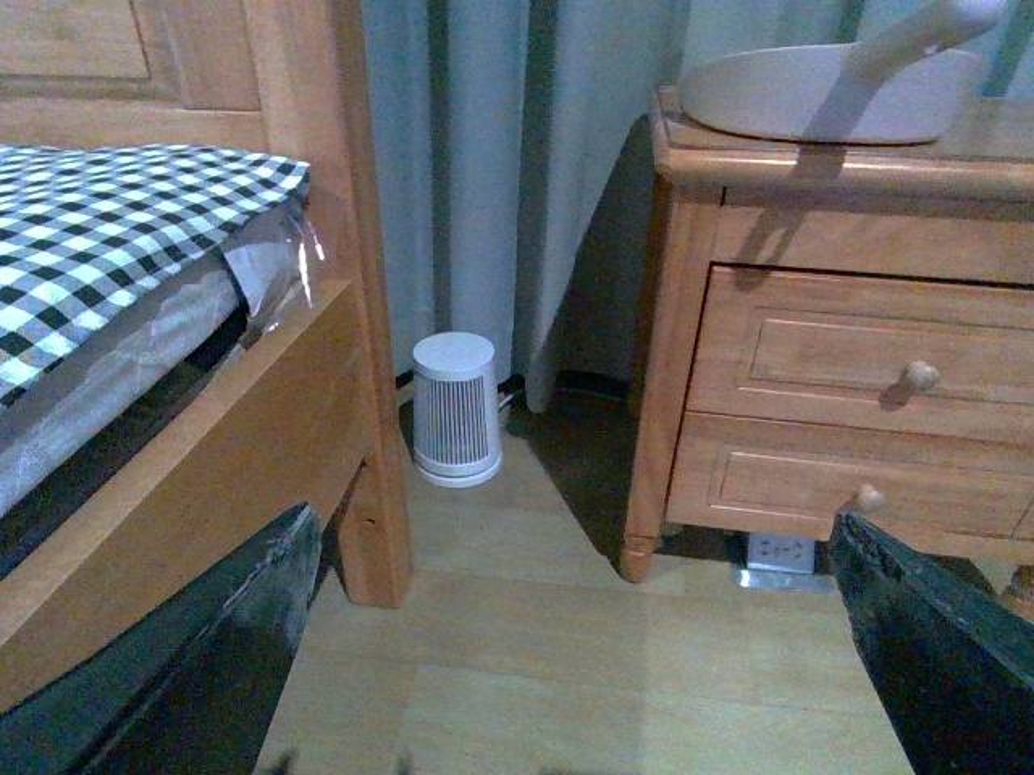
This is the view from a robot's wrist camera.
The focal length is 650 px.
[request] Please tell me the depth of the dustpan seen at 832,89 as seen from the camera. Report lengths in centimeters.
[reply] 46.0cm
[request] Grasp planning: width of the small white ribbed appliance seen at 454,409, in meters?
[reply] 0.115m
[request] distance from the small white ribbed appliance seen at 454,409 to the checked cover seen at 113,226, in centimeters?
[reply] 58.9cm
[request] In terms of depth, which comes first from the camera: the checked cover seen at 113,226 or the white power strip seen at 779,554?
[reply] the checked cover
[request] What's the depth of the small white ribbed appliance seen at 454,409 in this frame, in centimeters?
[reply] 87.4cm
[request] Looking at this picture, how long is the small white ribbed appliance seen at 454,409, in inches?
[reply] 8.8in
